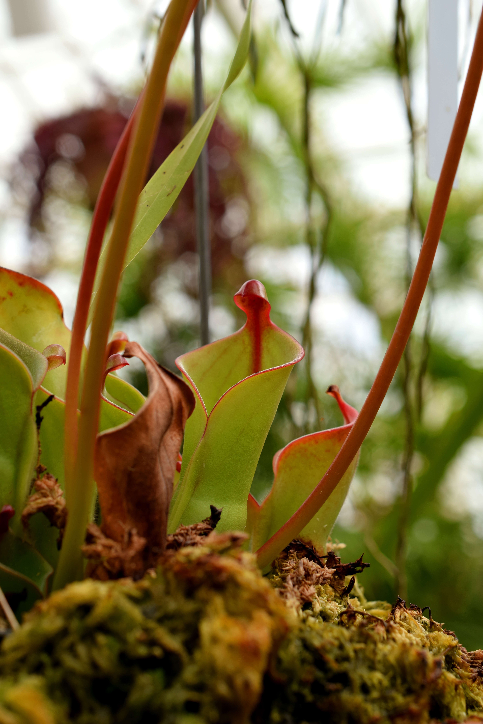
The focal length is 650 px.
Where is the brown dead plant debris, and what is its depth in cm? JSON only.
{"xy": [143, 461], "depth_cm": 22.5}
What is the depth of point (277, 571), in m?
0.280
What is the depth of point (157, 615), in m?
0.196
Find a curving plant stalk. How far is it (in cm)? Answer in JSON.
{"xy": [87, 293], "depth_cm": 23.1}
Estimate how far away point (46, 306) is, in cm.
30.0
